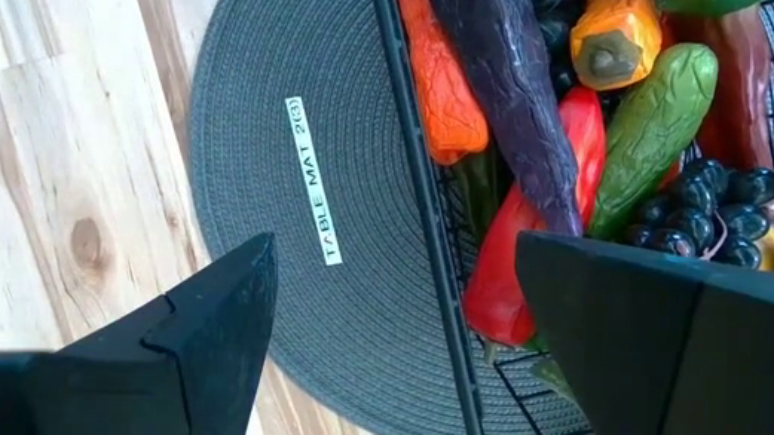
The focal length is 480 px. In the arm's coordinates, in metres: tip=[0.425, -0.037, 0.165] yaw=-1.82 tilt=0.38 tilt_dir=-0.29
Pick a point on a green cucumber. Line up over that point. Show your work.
Green cucumber: at (664, 106)
Where the gripper would land: (366, 207)
Error right in the image ≈ 0.129 m
Error up in the image ≈ 0.049 m
Image right, in the arm's axes = (cos(yaw), sin(yaw)) = (cos(-1.82), sin(-1.82)) = (-0.247, -0.969)
Image up, in the arm's axes = (-sin(yaw), cos(yaw)) = (0.969, -0.247)
Move = error right × image right + error up × image up = 0.129 × (-0.247, -0.969) + 0.049 × (0.969, -0.247) = (0.016, -0.137) m
Goal = tip + move = (0.425, -0.037) + (0.016, -0.137) = (0.441, -0.174) m
Length of the move = √(0.016² + (-0.137)²) = 0.138 m
Already lined up (within 0.02 m)? 0.138 ≥ 0.02, so no
